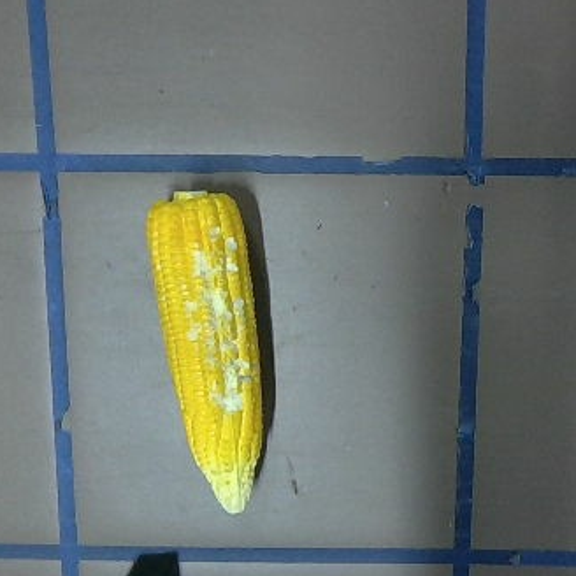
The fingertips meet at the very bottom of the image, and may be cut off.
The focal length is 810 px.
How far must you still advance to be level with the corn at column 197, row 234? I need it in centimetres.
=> 22.0 centimetres
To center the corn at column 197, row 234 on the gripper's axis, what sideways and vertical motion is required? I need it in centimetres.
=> left: 8.7 centimetres and up: 5.4 centimetres
